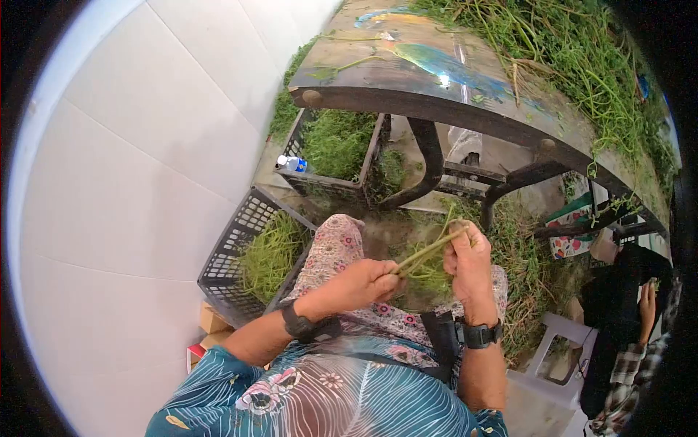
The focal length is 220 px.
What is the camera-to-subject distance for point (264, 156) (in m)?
1.13

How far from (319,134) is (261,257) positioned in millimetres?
537

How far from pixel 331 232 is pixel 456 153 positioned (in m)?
0.43

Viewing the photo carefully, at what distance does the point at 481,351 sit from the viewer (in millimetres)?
228

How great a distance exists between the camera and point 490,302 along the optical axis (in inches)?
9.14

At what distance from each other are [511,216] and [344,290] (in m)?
0.94

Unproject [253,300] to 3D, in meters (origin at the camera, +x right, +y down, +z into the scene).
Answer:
(-0.430, 0.340, 0.914)

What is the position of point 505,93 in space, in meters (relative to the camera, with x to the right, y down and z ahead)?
(0.209, -0.175, 0.203)

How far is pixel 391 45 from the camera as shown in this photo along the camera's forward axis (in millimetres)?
249

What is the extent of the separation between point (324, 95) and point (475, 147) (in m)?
0.46

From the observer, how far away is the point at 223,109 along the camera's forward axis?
804 millimetres

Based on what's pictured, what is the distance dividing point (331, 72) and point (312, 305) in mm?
305

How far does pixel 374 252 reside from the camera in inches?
37.90

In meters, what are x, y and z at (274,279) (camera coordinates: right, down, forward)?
(-0.285, 0.208, 0.815)

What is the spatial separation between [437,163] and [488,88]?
0.915 ft

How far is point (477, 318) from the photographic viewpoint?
0.784ft

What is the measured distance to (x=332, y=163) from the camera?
2.654ft

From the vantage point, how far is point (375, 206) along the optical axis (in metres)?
0.96
